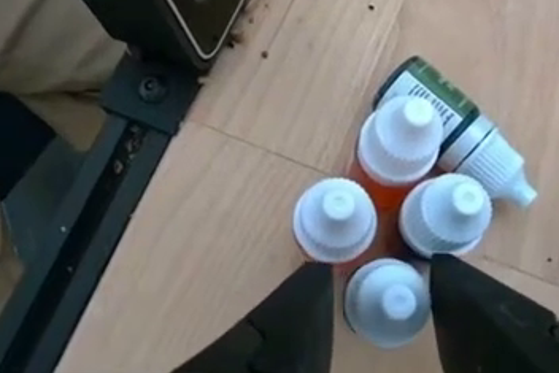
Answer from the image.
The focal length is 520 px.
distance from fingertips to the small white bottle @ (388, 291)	6 millimeters
